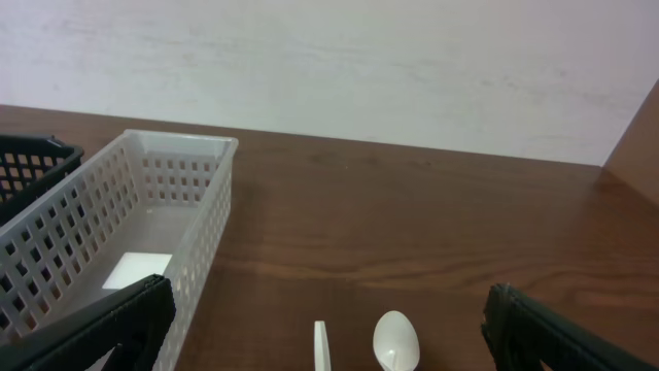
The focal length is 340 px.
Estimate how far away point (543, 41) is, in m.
0.530
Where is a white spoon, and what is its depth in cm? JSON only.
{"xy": [394, 336], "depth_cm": 27.5}
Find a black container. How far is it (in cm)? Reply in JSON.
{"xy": [39, 160], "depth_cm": 32.0}
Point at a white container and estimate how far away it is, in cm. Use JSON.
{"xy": [140, 202], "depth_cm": 38.7}
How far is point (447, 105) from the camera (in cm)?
58.5
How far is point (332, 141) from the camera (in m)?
0.606
